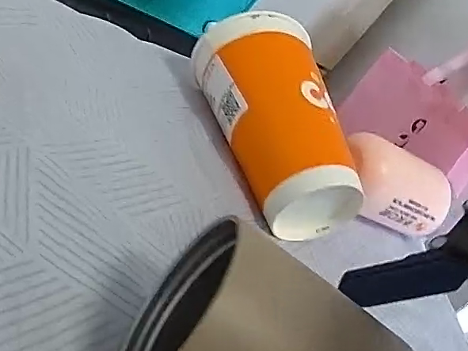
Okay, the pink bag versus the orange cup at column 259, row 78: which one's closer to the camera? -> The orange cup
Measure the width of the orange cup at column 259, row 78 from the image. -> 2.6 inches
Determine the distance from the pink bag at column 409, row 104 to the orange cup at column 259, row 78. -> 30.9 inches
